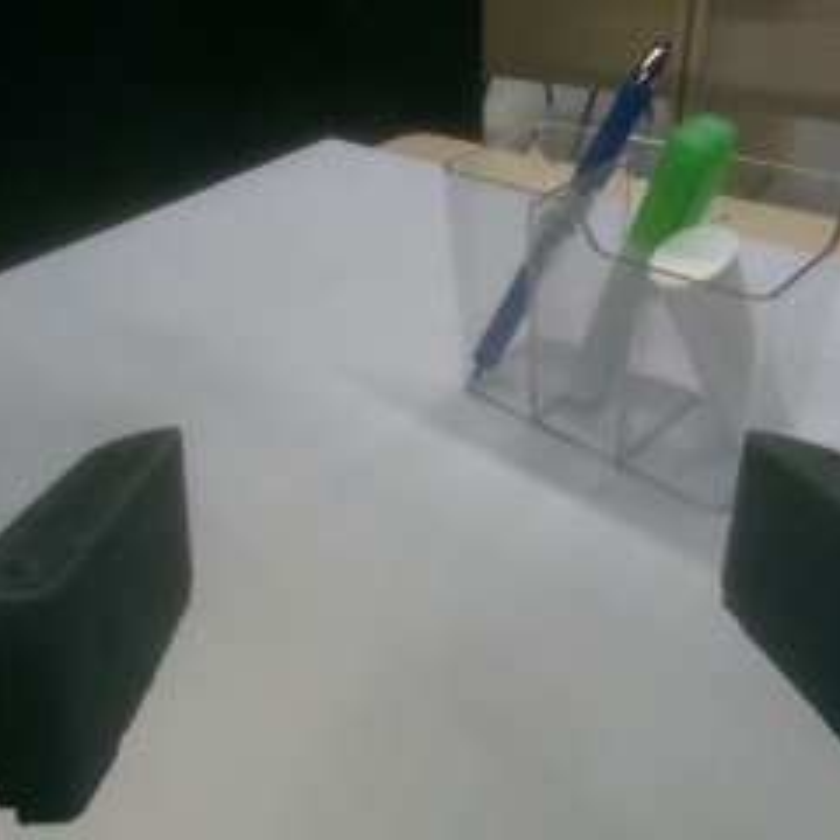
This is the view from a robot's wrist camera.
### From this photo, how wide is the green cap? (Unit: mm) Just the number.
19

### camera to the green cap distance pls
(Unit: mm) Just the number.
251

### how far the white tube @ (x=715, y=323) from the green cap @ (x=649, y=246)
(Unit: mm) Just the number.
41

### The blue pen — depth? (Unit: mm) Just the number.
247

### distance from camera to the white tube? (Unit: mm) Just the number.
224

